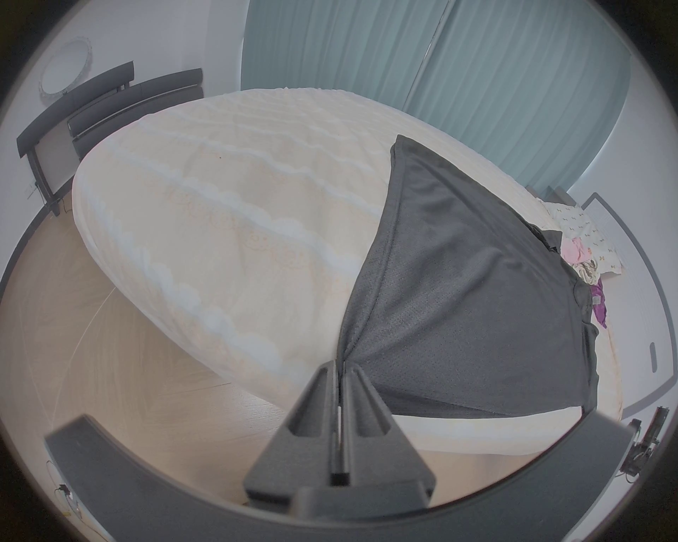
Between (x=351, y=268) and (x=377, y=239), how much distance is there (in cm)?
3.8

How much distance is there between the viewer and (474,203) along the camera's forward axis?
23.0cm

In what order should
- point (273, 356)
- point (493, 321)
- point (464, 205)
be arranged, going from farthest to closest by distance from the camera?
point (464, 205) > point (493, 321) > point (273, 356)

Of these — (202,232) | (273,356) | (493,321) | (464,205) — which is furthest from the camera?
(464,205)

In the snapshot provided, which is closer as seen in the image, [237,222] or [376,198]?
[237,222]

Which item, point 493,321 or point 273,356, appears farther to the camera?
point 493,321

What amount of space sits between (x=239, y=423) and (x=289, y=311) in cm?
48.6

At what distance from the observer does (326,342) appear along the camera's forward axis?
96mm

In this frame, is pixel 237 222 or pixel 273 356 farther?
pixel 237 222

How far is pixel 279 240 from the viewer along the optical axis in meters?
0.120

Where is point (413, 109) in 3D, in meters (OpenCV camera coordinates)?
(0.592, -1.267, 1.080)

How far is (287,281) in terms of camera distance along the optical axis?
10.7 centimetres

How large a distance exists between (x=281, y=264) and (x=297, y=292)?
0.83 inches

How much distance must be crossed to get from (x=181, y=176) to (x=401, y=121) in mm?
766

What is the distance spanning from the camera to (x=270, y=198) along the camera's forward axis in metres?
0.140

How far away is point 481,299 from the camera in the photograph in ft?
0.460

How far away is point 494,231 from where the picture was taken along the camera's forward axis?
209 millimetres

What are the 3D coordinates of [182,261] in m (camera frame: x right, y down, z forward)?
(-0.102, -0.006, 0.098)

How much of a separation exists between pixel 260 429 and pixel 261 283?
477mm

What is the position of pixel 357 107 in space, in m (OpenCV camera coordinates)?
(0.073, -0.590, 0.523)

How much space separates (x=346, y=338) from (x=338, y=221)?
3.66 inches

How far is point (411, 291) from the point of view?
12.4 centimetres

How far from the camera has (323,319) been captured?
0.101 metres
